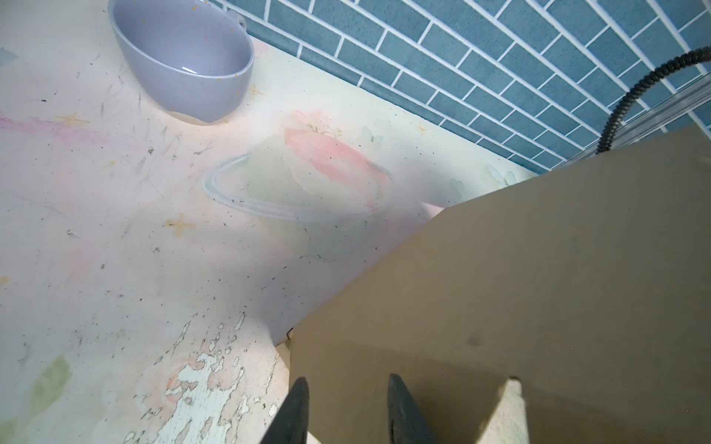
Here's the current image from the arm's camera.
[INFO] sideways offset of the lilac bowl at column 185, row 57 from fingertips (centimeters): left 20
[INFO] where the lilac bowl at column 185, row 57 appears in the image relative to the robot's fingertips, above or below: above
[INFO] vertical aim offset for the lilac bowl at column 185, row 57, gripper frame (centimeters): up 14
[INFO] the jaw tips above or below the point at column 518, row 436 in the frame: above
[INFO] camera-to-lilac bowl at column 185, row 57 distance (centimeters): 31
